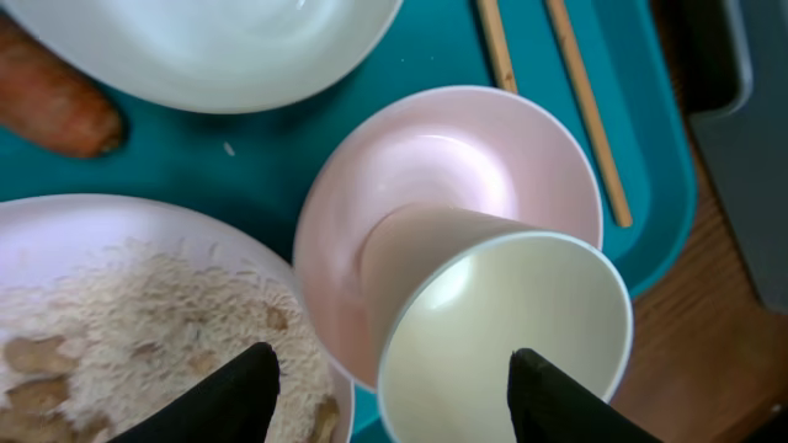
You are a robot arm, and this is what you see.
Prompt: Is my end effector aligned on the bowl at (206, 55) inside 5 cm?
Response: no

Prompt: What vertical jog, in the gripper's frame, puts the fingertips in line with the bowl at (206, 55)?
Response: 6.3 cm up

